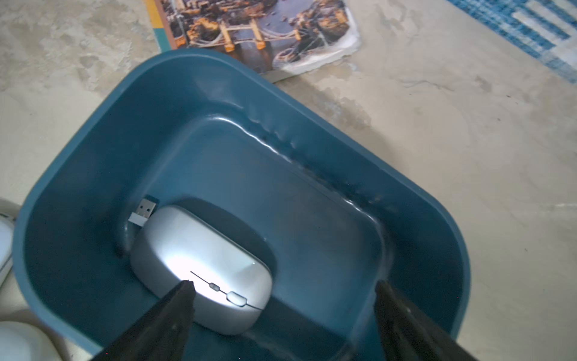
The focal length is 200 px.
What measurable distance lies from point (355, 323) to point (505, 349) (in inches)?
6.10

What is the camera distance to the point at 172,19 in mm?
188

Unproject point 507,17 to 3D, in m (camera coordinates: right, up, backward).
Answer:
(0.283, 0.190, -0.257)

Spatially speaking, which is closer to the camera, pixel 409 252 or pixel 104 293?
pixel 104 293

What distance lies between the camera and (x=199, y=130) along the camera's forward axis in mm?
183

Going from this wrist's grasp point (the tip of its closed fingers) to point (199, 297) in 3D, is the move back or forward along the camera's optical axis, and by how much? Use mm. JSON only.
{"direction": "forward", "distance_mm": 51}

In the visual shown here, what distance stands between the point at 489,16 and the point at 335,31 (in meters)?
0.230

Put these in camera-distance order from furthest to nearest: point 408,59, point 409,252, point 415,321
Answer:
point 408,59, point 409,252, point 415,321

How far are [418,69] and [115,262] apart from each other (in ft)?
1.096

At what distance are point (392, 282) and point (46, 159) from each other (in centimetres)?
31.1

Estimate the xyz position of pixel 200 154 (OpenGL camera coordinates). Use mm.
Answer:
(-75, 20, -181)

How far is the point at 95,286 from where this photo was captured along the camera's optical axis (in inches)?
4.98

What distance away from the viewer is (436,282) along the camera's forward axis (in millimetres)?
143

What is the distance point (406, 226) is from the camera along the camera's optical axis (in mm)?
166

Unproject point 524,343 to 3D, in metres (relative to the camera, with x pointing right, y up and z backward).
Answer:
(0.234, -0.150, -0.198)

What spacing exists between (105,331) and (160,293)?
4.0cm

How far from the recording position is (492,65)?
0.242 meters

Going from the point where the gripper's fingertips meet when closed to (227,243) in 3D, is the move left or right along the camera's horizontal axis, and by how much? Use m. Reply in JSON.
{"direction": "left", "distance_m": 0.045}

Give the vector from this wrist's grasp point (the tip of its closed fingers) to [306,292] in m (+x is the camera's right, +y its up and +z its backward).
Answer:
(0.018, -0.042, -0.081)

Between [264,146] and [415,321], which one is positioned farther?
[264,146]

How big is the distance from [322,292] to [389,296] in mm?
106

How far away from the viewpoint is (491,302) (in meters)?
0.199

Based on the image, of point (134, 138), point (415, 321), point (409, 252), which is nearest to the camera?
point (415, 321)

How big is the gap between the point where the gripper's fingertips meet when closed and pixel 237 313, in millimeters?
76

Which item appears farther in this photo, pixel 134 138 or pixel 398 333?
pixel 134 138

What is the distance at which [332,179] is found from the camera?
18.2 cm

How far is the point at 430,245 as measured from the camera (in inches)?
5.89
